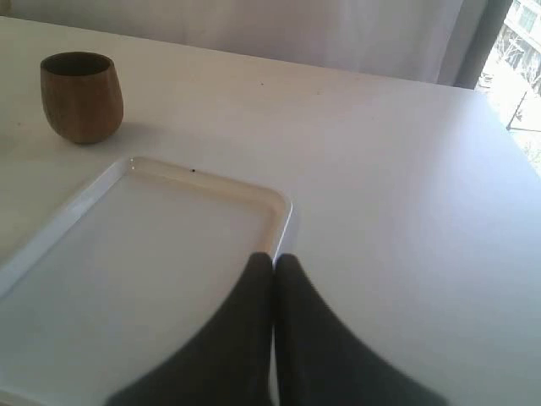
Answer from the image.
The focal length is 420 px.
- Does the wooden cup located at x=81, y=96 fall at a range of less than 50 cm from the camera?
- yes
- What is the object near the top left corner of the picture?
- A brown cup
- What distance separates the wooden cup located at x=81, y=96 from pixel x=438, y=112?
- about 47.1 cm
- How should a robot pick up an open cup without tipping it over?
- Grip it gently around its sides and keep it upright while lifting.
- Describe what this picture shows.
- A brown cup and a pale, shallow tray sit on a light-coloured table, with dark gripper fingers reaching in from the bottom edge.
